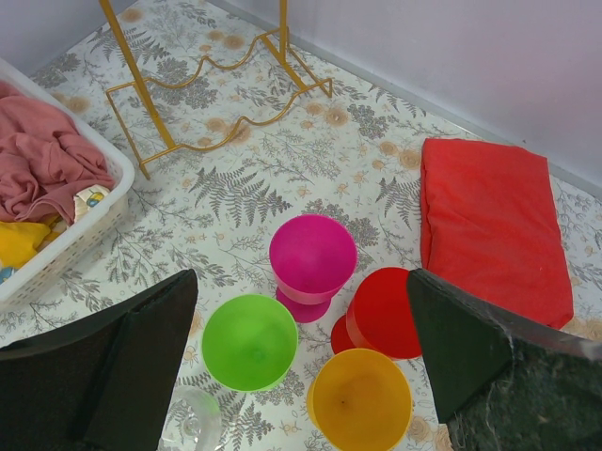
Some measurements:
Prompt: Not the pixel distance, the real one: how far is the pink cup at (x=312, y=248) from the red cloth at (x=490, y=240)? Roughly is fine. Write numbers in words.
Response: twenty-seven centimetres

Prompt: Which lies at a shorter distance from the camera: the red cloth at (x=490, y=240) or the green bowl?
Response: the green bowl

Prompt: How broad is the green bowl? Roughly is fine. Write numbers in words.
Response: eight centimetres

